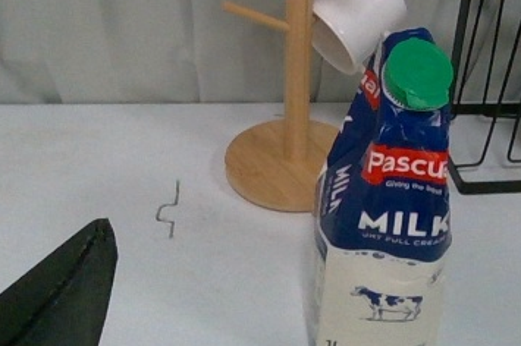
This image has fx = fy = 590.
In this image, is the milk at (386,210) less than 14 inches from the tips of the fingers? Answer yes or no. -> Yes
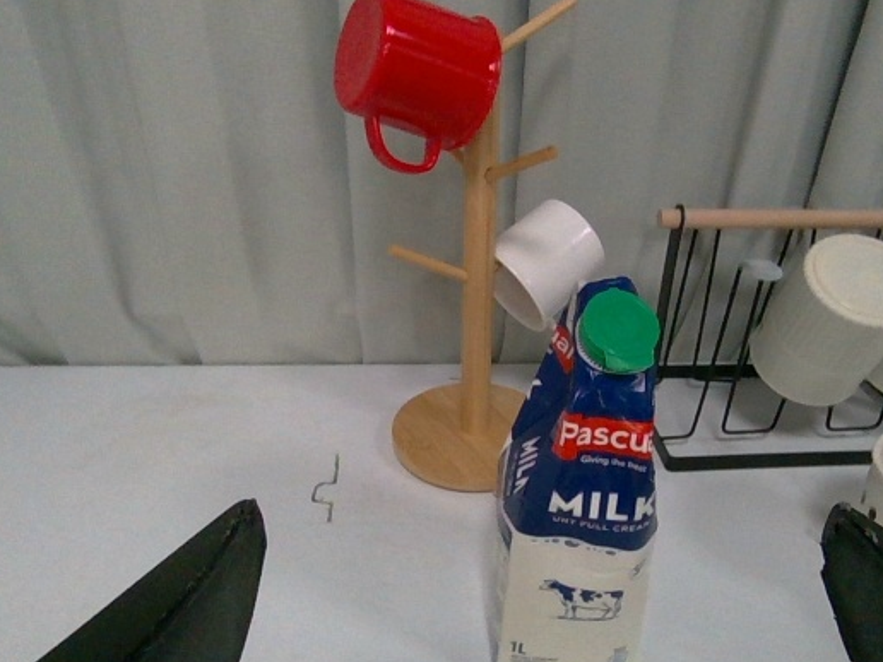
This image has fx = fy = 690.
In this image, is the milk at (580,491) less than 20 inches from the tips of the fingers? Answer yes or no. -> Yes
